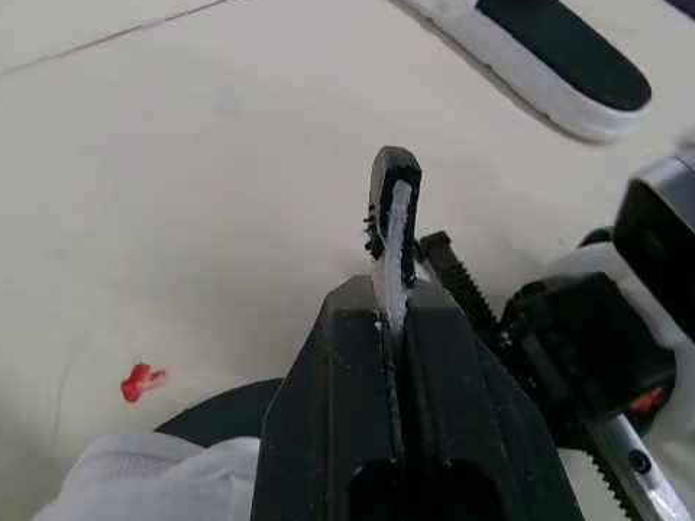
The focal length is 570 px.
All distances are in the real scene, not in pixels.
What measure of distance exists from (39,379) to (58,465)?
0.03 m

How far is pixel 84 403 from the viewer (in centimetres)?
16.6

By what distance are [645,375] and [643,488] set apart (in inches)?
1.08

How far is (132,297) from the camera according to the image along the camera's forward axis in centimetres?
19.0

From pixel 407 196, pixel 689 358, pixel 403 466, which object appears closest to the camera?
pixel 403 466

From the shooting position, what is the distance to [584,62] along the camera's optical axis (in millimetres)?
336

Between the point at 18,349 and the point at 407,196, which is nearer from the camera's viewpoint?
the point at 407,196

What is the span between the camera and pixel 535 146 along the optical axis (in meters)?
0.32

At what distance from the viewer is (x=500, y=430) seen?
63 millimetres

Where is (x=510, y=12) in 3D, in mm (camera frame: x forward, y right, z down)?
(338, 97, -148)

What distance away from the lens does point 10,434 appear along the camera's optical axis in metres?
0.15

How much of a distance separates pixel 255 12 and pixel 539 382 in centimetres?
25.1

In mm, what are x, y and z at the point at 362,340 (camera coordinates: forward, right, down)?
(72, 2, 10)

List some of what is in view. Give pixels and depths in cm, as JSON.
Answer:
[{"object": "strap", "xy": [393, 213], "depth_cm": 8.4}]

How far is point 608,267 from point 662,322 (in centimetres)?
2.2

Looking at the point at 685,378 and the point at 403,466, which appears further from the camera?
the point at 685,378

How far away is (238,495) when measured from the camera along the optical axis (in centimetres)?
11.4

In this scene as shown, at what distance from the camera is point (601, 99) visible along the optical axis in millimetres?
320
